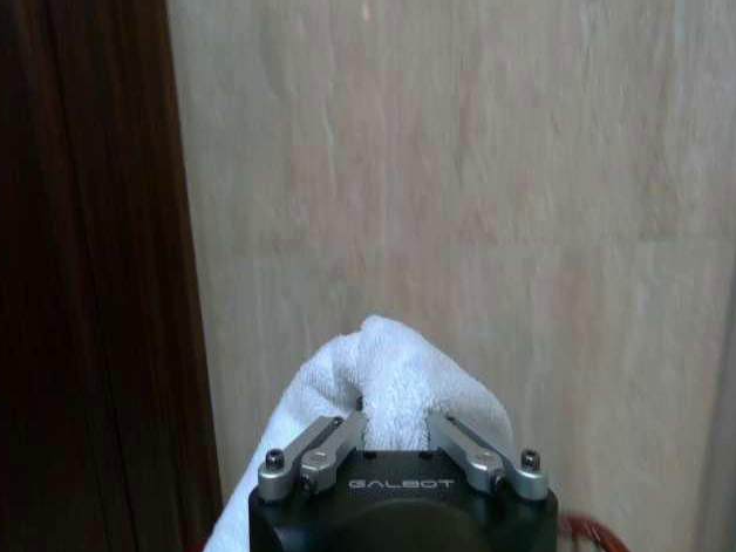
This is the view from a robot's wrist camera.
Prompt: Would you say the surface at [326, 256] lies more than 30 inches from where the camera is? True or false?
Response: false

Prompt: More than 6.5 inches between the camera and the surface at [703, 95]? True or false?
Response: true

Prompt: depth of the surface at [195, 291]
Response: about 14.2 inches

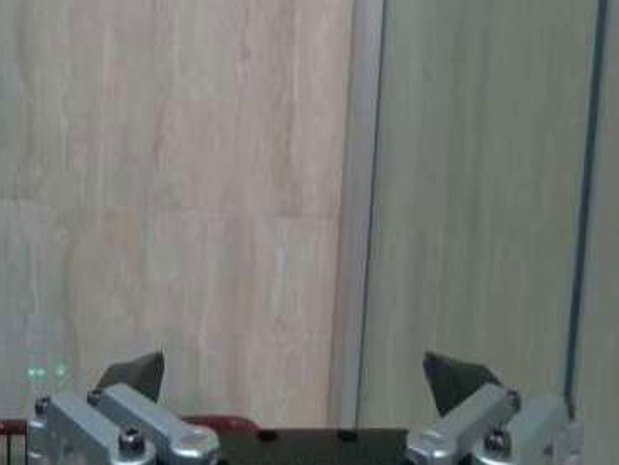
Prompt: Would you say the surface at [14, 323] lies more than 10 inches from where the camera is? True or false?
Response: true

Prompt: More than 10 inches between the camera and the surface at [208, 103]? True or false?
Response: true

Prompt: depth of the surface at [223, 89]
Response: about 26.9 inches

